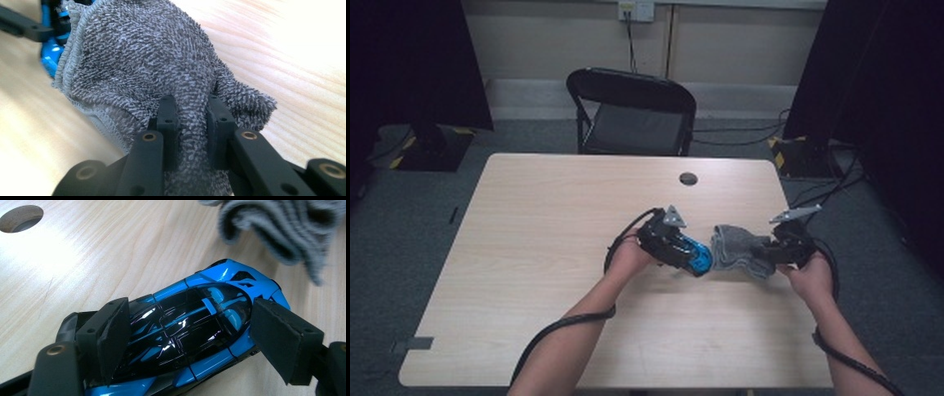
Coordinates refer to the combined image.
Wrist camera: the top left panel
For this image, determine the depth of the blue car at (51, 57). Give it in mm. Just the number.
150
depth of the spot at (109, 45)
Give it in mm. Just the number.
105
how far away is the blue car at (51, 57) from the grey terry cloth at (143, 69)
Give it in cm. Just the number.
9.9
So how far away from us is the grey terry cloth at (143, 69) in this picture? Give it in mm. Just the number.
104
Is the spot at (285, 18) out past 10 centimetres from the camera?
yes
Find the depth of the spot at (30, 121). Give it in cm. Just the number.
16.1
